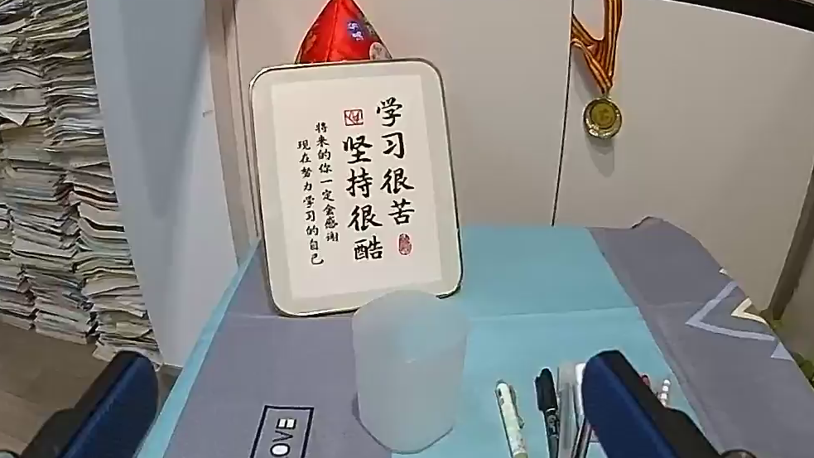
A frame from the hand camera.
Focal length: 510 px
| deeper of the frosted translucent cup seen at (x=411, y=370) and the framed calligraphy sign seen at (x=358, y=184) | framed calligraphy sign |
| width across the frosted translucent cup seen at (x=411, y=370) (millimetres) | 71 |
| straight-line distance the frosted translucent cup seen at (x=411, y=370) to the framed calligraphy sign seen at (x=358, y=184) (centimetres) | 22.5 |
